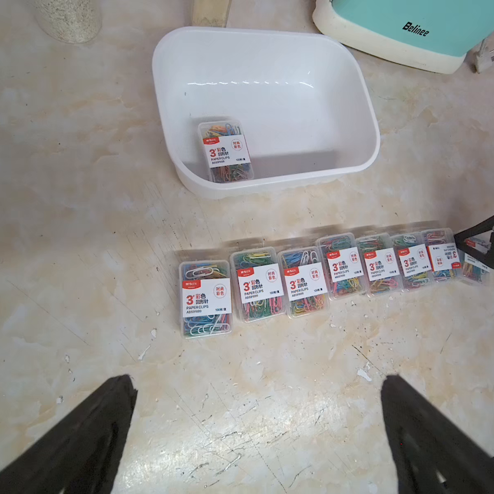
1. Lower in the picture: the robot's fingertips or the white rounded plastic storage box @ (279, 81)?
The robot's fingertips.
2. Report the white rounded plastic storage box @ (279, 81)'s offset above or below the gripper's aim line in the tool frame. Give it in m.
Up: 0.096 metres.
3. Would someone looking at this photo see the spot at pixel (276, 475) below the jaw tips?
Yes.
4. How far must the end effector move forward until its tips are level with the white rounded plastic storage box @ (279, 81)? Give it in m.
0.354 metres.
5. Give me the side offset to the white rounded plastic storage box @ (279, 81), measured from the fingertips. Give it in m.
Right: 0.039 metres.
